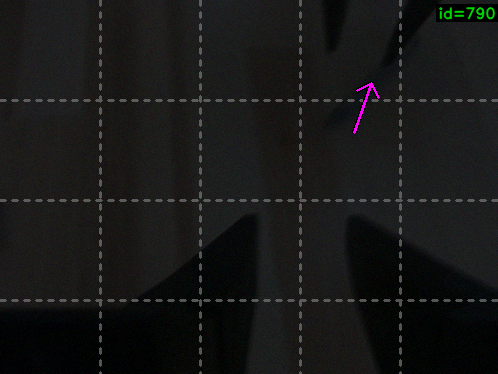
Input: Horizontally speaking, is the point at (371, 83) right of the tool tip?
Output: Yes.
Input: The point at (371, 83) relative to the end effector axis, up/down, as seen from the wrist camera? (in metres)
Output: up by 0.021
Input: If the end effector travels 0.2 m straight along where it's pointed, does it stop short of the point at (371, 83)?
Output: No.
